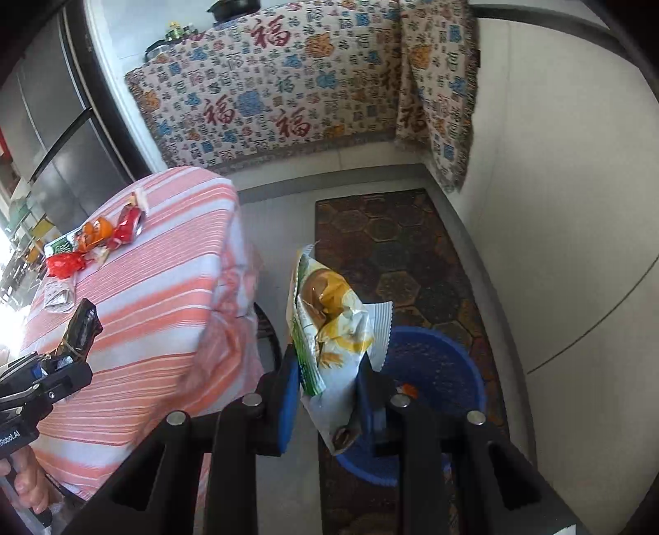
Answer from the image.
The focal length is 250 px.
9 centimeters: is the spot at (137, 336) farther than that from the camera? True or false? True.
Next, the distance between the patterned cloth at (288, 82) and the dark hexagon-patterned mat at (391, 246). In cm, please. 60.0 centimeters.
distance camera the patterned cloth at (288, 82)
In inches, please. 22.6 inches.
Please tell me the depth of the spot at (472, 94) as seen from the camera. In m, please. 0.367 meters.
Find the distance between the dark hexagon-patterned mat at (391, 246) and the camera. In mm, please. 743 millimeters.
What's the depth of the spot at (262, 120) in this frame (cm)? 67.5 centimeters.
